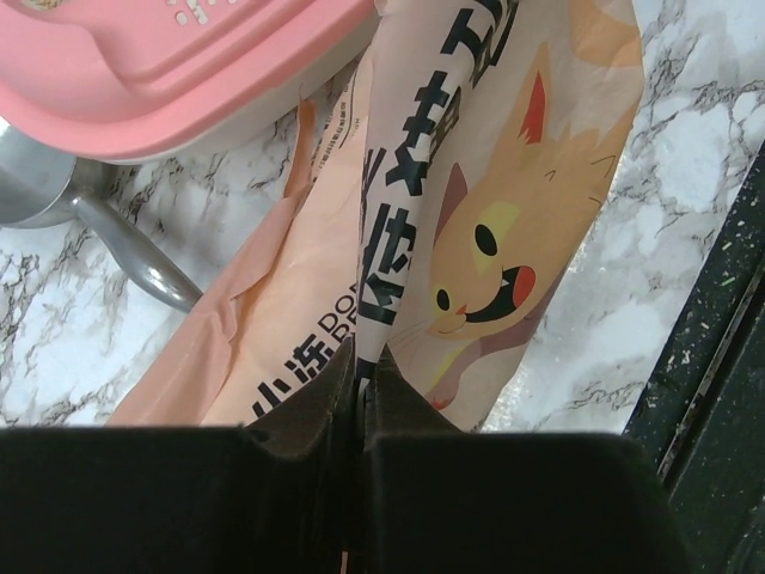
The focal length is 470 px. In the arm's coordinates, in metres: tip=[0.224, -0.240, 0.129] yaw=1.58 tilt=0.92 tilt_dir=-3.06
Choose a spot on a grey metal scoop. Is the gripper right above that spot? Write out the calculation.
Grey metal scoop: at (49, 185)
Going straight down, the gripper lands at: (393, 335)
Error right in the picture ≈ -0.203 m
Error up in the picture ≈ 0.089 m
Picture right, in the arm's axes = (cos(yaw), sin(yaw)) = (cos(1.58), sin(1.58)) = (-0.009, 1.000)
Picture up, in the arm's axes = (-sin(yaw), cos(yaw)) = (-1.000, -0.009)
Move = error right × picture right + error up × picture up = -0.203 × (-0.009, 1.000) + 0.089 × (-1.000, -0.009) = (-0.087, -0.204) m
Goal = tip + move = (0.224, -0.240) + (-0.087, -0.204) = (0.137, -0.444) m
Distance to move = √((-0.087)² + (-0.204)²) = 0.222 m
Lined up (within 0.02 m)? 0.222 ≥ 0.02, so no
